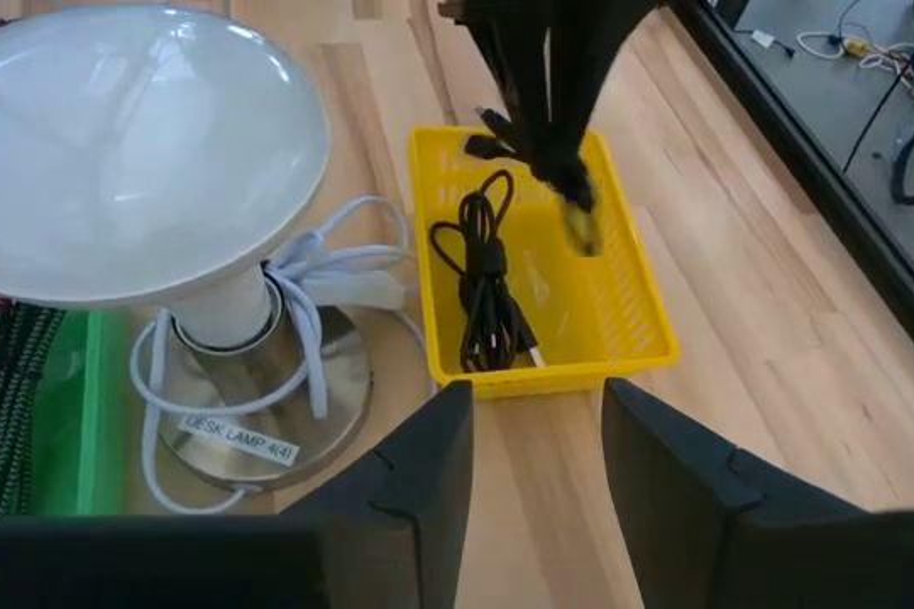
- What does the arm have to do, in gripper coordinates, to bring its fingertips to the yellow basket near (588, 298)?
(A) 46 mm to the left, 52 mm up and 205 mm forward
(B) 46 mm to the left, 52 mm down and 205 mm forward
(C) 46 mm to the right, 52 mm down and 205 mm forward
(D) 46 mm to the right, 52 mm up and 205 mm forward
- C
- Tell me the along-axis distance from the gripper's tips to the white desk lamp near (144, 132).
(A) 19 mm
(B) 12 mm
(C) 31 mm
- C
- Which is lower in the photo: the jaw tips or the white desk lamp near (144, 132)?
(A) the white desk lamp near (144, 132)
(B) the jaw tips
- B
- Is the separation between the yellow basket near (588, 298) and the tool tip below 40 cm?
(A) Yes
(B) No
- A
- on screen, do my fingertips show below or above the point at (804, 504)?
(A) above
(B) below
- A
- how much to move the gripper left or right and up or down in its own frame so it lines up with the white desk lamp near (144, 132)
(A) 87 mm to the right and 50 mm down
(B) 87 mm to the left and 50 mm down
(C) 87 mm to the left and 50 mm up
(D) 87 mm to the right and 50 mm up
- C
